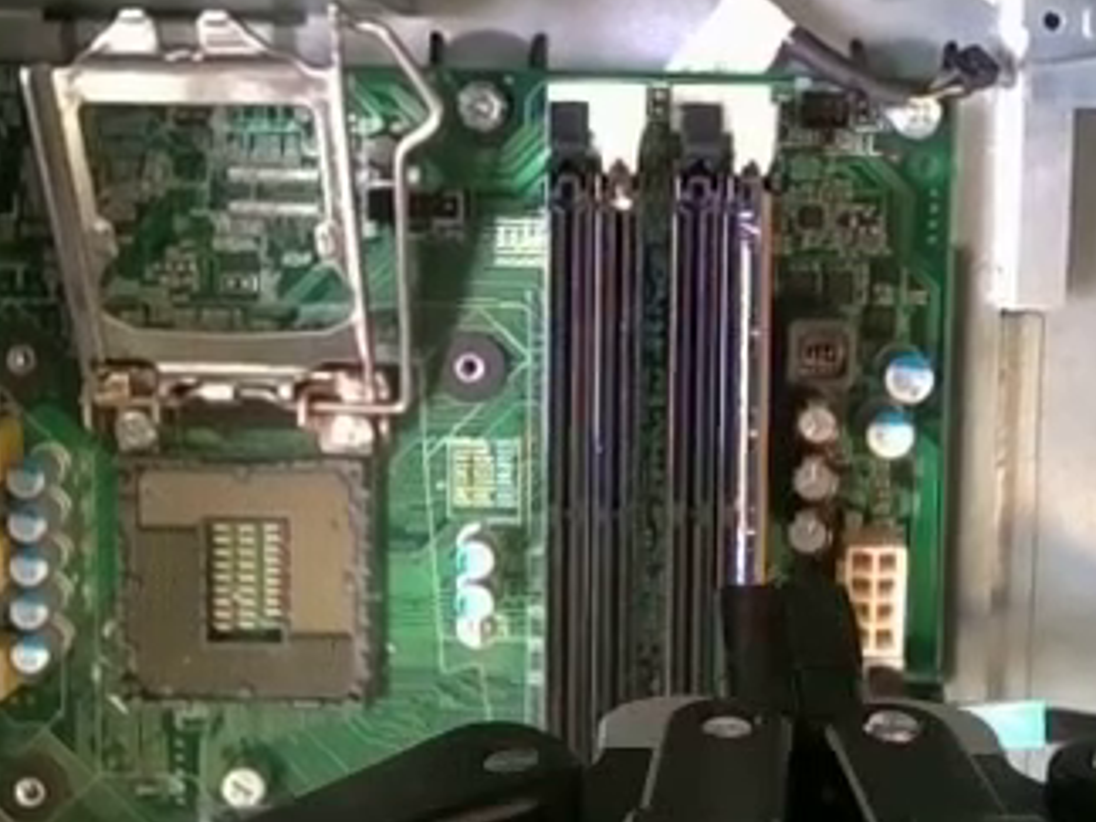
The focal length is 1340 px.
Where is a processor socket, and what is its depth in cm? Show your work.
Pixel: (235, 569)
Edge pixels: (126, 580), (370, 580)
Size in the image = 370 - 126 = 244 px
Real size ≈ 4.1 cm
Distance from the camera = focal length * real size / size in the image = 1340 * 4.1 / 244 = 22.5 cm
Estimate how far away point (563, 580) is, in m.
0.222
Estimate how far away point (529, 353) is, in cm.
22.6
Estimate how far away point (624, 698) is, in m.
0.225
